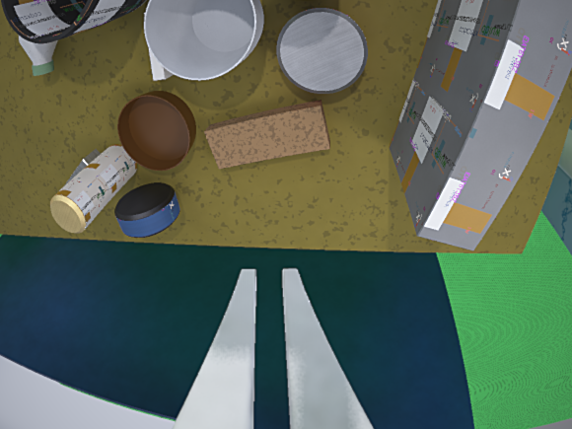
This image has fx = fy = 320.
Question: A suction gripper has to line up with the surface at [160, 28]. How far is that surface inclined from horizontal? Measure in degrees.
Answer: 86 degrees

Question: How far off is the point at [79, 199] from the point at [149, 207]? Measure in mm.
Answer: 90 mm

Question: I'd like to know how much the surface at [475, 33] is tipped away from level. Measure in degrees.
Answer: 90 degrees

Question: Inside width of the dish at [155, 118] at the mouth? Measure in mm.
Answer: 96 mm

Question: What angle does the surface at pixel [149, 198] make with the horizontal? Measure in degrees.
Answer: 90 degrees

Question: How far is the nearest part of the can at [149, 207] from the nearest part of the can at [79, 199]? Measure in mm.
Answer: 12 mm

